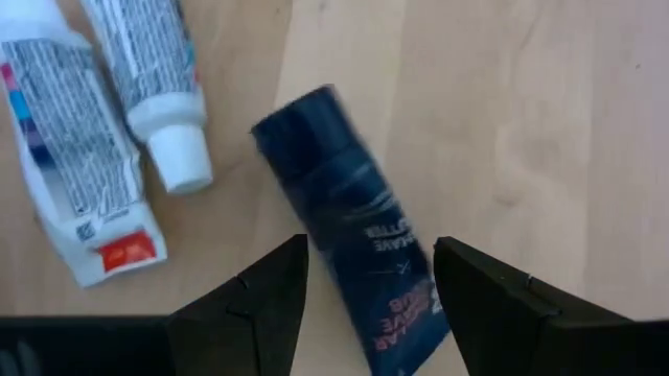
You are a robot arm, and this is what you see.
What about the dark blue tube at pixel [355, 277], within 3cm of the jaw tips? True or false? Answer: True
